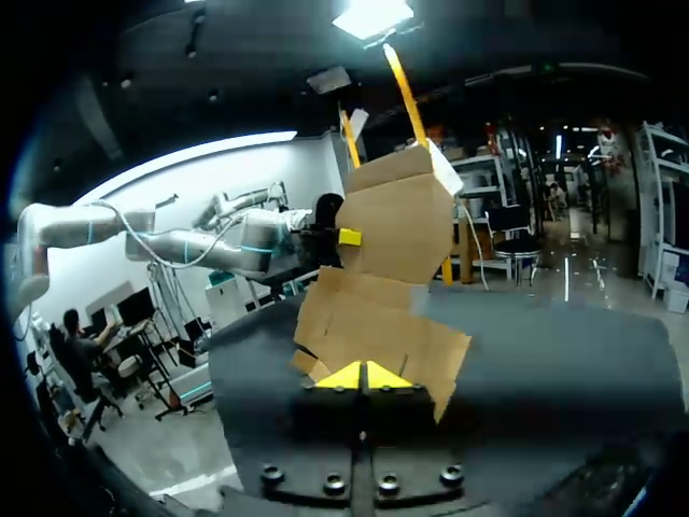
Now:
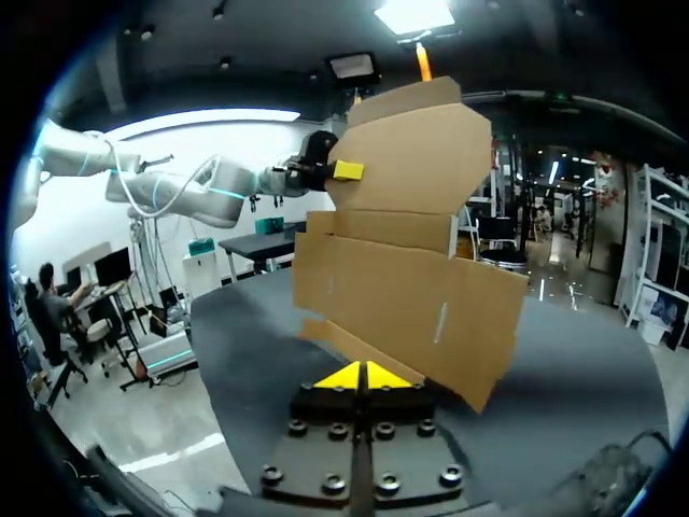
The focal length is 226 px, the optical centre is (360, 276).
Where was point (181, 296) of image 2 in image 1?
[207, 326]
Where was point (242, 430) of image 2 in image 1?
[246, 456]
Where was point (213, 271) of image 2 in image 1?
[236, 298]
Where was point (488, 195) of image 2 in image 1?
[496, 183]
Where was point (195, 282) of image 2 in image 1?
[219, 310]
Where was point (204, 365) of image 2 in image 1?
[218, 400]
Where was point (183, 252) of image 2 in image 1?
[204, 283]
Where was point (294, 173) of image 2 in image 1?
moved
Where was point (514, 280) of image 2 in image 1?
[458, 334]
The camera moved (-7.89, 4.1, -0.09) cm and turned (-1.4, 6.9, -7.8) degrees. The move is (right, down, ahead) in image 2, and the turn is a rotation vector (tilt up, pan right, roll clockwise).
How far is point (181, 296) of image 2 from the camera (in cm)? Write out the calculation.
In image 1: (207, 326)
Lens distortion: too large to triangulate
Depth by eye ≈ 223.0 cm
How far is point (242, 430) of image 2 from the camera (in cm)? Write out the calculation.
In image 1: (246, 456)
Lens distortion: too large to triangulate
Depth by eye ≈ 20.2 cm
